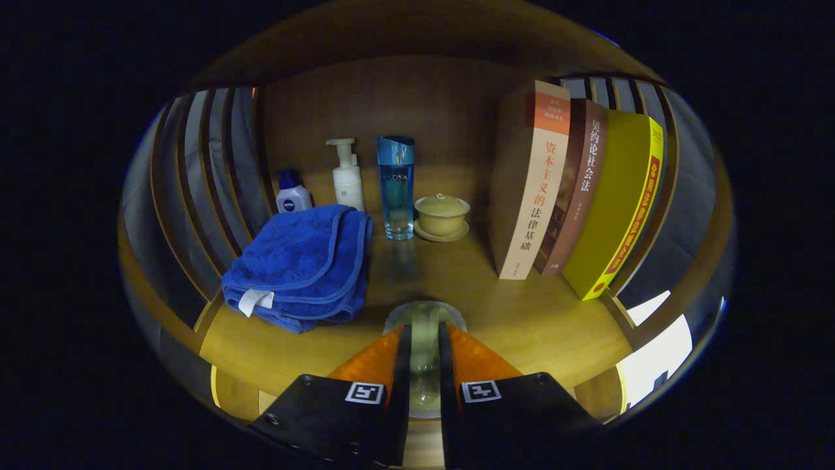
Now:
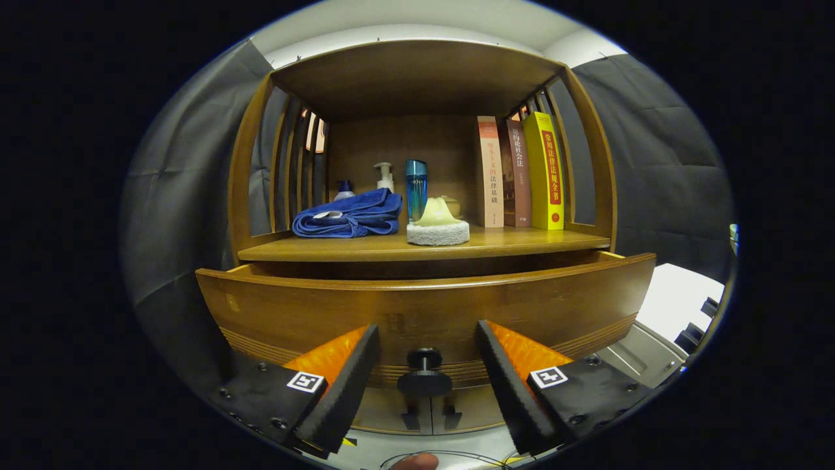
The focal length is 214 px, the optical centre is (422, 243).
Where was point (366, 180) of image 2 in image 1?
[317, 163]
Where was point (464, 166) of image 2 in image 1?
[478, 142]
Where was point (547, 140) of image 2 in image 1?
[651, 176]
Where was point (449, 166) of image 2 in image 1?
[453, 142]
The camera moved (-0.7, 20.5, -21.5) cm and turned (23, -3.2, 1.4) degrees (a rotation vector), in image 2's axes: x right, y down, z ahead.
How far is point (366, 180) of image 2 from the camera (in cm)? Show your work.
In image 1: (317, 163)
Lens distortion: too large to triangulate
Estimated depth ≈ 61.2 cm
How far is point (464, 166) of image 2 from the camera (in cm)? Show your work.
In image 1: (478, 142)
Lens distortion: too large to triangulate
Estimated depth ≈ 61.1 cm
